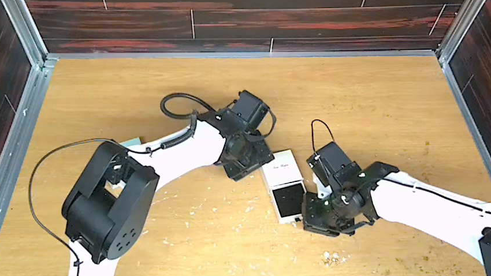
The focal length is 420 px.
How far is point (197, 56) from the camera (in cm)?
121.6
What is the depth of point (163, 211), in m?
0.944
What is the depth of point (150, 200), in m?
0.534
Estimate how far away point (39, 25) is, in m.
1.177
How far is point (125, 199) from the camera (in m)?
0.518
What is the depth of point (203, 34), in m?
1.197
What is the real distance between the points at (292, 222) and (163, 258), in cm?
27.9
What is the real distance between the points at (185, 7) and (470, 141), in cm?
78.7
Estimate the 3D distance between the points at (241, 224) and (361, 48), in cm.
64.0
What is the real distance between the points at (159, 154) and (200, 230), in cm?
39.4
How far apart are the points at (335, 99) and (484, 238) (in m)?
0.692
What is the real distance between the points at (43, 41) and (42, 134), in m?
0.302
